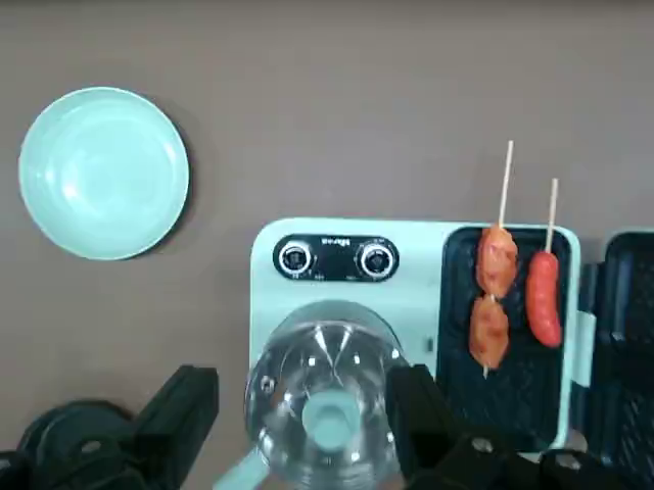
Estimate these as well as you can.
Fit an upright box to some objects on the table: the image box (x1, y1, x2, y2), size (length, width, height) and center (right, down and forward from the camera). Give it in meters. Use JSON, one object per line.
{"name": "mint green plate", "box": [19, 87, 189, 260], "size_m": [0.201, 0.197, 0.016], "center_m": [-0.267, -0.085, 0.479]}

